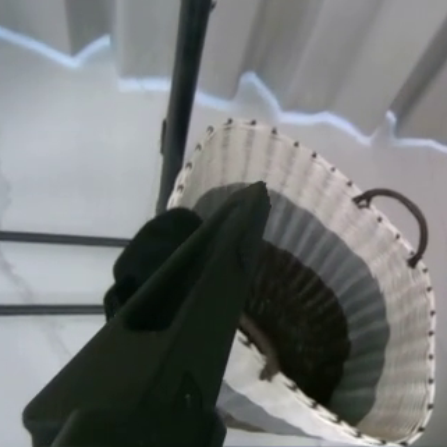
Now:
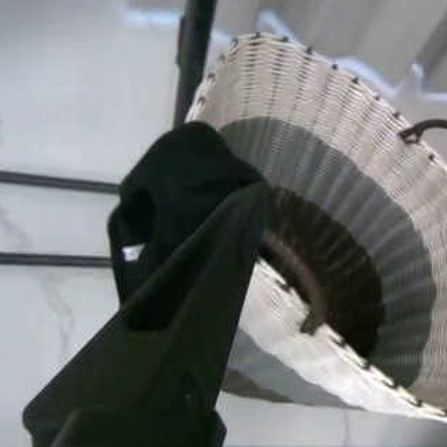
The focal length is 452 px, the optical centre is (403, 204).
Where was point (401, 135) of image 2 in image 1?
[354, 200]
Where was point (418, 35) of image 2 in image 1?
[384, 91]
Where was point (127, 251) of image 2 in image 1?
hidden
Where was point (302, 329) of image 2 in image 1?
[261, 376]
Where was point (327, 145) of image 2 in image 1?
[295, 205]
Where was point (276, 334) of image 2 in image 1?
[243, 379]
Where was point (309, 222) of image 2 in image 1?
[284, 266]
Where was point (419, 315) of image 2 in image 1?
[376, 352]
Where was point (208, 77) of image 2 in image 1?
[186, 166]
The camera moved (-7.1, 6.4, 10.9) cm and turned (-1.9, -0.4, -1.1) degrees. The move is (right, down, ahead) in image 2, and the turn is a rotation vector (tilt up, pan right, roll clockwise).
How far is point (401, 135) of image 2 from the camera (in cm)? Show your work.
Same point in image 1: (354, 200)
Lens distortion: small
Without the rotation = (354, 200) rotated by (1.9, 0.4, 1.1) degrees = (357, 184)
Disparity in y = 184 - 135 = 49 px
Pixels from centre = 184 - 204 = -20 px
Depth = (focal length * move down - pixels from centre * move ahead) / disparity = (452 * 6.4 - (-20) * 10.9) / 49 = (2892.8 - (-218)) / 49 = 3110.8 / 49 = 63.5 cm
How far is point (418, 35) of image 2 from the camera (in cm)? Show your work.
Same point in image 1: (384, 91)
Lens distortion: small
Without the rotation = (384, 91) rotated by (1.9, 0.4, 1.1) degrees = (389, 75)
Disparity in y = 75 - 35 = 40 px
Pixels from centre = 75 - 204 = -129 px
Depth = (focal length * move down - pixels from centre * move ahead) / disparity = (452 * 6.4 - (-129) * 10.9) / 40 = (2892.8 - (-1406.1)) / 40 = 4298.9 / 40 = 107.5 cm
